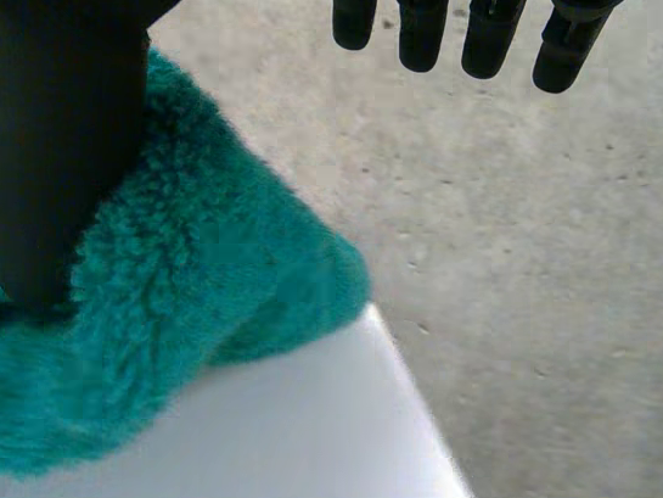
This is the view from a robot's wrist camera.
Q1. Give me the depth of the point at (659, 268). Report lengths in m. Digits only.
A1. 0.579

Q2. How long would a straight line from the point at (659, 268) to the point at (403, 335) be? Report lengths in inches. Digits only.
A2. 12.8

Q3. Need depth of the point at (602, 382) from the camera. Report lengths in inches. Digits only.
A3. 24.4

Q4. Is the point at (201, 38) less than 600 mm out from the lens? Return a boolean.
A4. true

